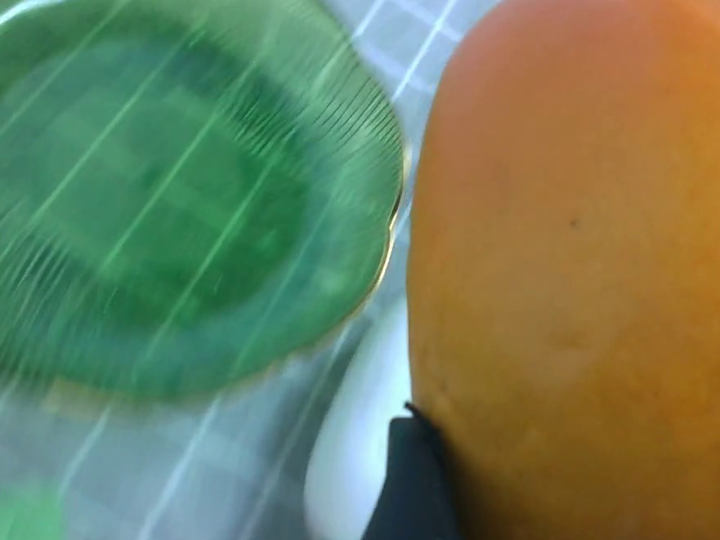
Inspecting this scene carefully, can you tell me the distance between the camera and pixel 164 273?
1.185 feet

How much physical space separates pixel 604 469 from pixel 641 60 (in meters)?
0.046

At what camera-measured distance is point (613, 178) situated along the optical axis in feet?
0.277

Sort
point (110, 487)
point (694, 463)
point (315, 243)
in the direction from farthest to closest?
point (315, 243)
point (110, 487)
point (694, 463)

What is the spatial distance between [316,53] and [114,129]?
0.383ft

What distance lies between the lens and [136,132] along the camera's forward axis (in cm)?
39.5

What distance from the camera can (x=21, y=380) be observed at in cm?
29.2

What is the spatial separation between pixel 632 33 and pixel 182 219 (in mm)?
317

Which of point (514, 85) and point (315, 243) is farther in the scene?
point (315, 243)

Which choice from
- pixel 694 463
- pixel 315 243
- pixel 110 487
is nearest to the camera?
pixel 694 463

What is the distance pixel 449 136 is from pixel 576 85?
0.018 meters

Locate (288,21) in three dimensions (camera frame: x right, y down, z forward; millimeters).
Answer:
(-40, -137, 410)

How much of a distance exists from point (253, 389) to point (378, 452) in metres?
0.078

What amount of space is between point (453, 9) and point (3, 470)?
0.392 meters

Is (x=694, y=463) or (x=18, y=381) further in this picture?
(x=18, y=381)

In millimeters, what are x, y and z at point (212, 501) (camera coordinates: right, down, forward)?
(-66, 104, 327)

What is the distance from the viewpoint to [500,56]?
96 mm

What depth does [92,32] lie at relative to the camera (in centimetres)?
39.6

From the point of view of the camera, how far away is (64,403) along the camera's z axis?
12.82 inches

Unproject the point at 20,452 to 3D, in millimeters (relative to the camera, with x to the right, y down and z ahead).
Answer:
(-147, 79, 313)

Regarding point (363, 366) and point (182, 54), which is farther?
point (182, 54)

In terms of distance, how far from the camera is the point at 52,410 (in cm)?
32.3

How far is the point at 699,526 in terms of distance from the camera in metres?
0.082
